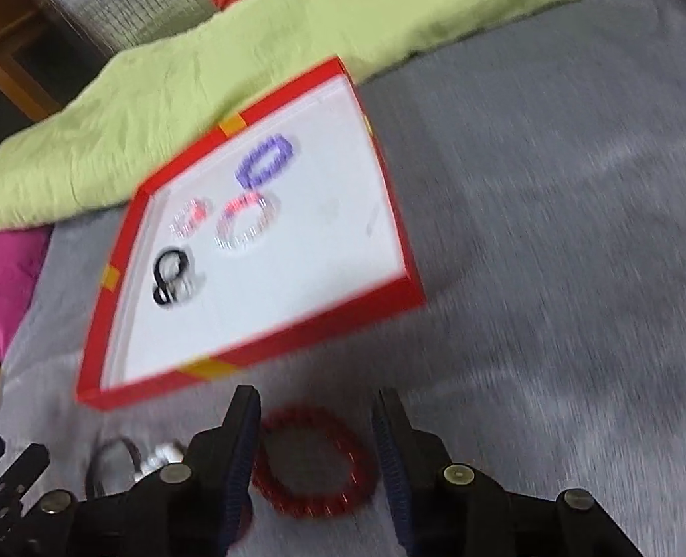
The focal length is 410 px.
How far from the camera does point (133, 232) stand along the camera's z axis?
38.8cm

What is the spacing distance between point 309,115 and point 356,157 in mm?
98

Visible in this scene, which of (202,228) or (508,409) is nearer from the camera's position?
(508,409)

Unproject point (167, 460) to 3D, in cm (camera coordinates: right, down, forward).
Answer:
(-10.3, 10.8, 20.9)

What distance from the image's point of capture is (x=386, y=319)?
8.07 inches

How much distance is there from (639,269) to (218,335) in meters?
0.24

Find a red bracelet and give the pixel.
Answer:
(315, 463)

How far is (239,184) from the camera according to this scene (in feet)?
1.12

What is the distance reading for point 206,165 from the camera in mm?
402

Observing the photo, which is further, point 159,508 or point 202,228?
point 202,228

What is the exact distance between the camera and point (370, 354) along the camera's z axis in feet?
0.65

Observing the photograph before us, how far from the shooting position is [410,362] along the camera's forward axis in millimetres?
187

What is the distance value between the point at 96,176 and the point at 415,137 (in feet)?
1.26

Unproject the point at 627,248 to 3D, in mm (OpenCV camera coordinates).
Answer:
(140, -15, 164)

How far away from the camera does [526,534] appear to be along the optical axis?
0.218ft

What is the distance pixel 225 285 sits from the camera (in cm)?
27.7

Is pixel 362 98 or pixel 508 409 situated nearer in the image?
pixel 508 409

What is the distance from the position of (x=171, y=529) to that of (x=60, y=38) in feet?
4.04
